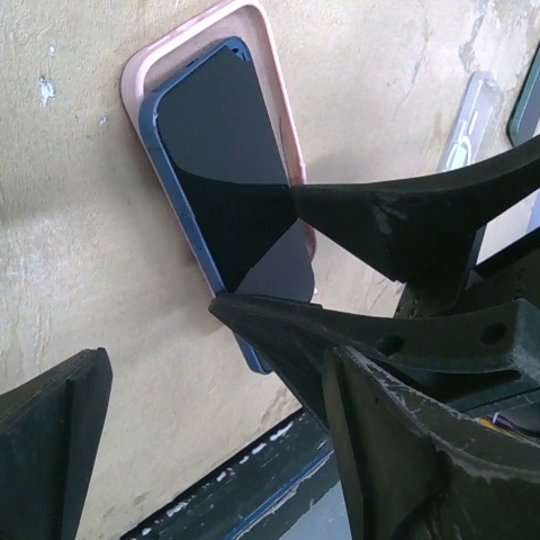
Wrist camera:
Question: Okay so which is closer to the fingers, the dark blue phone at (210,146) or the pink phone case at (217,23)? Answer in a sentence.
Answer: Given the dark blue phone at (210,146) and the pink phone case at (217,23), the closer one to the gripper is the dark blue phone.

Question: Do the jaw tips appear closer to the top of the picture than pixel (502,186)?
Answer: No.

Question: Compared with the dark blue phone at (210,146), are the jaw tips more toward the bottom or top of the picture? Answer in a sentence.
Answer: The jaw tips are nearer the bottom of the picture than the dark blue phone at (210,146).

